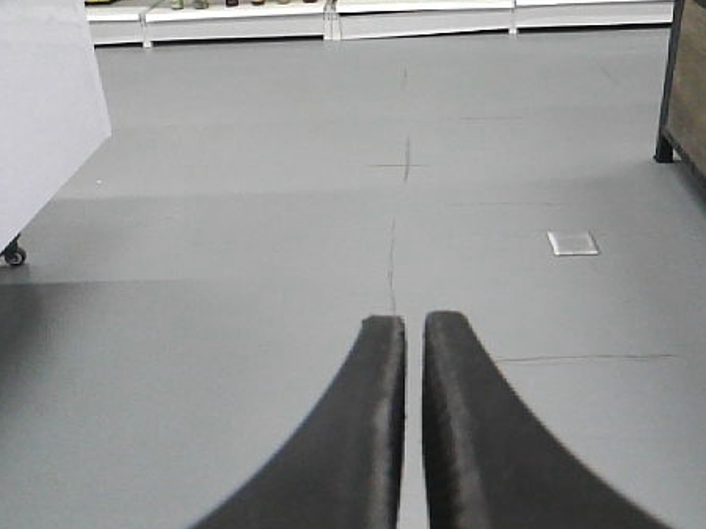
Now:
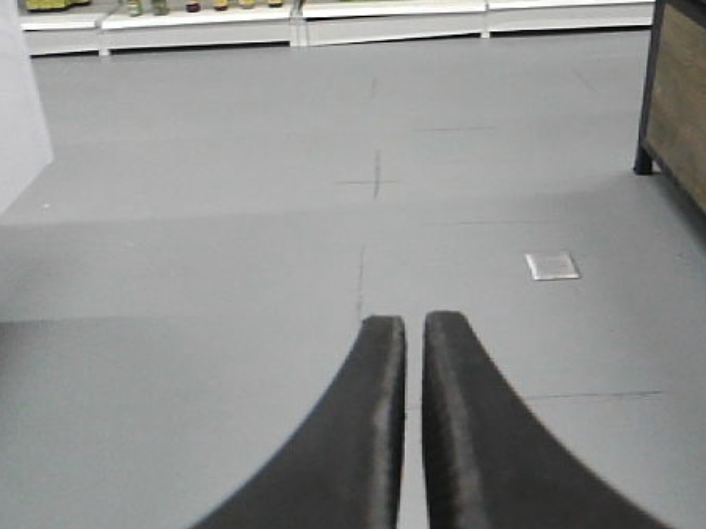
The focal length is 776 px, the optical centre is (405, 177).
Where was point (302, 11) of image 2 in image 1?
[335, 6]
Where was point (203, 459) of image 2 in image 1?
[249, 404]
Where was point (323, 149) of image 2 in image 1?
[356, 136]
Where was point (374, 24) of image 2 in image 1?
[404, 19]
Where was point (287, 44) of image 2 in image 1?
[321, 38]
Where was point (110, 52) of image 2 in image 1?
[153, 44]
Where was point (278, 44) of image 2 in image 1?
[312, 38]
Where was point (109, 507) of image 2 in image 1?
[165, 443]
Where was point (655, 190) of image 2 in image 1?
[673, 176]
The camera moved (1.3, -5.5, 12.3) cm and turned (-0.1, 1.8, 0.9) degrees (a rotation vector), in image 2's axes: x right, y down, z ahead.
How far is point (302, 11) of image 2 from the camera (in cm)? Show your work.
In image 1: (335, 6)
Lens distortion: small
Without the rotation = (335, 6) rotated by (0.1, -1.8, -0.9) degrees = (308, 5)
Parallax in x = 308 − 302 = 6 px, too small to triangulate
Estimated depth ≈ 381.5 cm
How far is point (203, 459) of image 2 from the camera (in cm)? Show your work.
In image 1: (249, 404)
Lens distortion: small
Without the rotation = (249, 404) rotated by (0.1, -1.8, -0.9) degrees = (227, 407)
Parallax in y = 407 − 459 = -52 px
Pixels from centre = 407 − 177 = 230 px
Depth = (focal length × move down − pixels from centre × move ahead) / parallax = (776 × (-5.5) − 230 × 12.3) / (-52) = (-4268 − 2829) / (-52) = -7097 / (-52) = 136.5 cm
